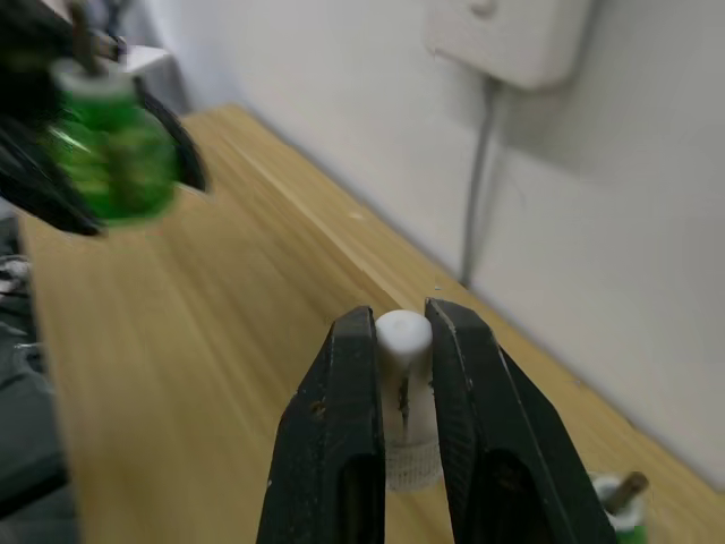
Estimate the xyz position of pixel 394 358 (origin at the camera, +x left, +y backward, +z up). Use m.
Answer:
(-0.006, -0.088, -0.017)

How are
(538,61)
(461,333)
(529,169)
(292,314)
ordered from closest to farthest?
(461,333), (538,61), (529,169), (292,314)

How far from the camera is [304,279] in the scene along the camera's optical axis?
38.4 centimetres

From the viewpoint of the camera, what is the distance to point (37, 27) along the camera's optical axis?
0.16 m

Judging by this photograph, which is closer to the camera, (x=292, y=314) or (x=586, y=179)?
(x=586, y=179)

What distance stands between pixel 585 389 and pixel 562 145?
16.7cm

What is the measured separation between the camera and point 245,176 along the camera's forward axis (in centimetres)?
52.0

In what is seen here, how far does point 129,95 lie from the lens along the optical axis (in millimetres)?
147

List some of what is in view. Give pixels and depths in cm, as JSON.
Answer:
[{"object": "white mosquito repellent heater", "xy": [407, 387], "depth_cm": 9.0}]

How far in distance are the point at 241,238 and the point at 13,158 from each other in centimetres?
29.4

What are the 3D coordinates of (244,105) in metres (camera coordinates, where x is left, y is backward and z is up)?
(0.182, -0.671, 0.252)

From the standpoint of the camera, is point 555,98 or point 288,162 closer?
point 555,98

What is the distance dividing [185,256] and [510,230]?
293mm

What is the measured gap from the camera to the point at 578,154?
232 mm

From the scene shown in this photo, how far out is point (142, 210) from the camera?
6.52 inches

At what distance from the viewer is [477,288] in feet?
1.18

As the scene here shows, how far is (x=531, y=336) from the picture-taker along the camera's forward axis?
0.33m

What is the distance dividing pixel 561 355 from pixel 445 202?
0.14 m
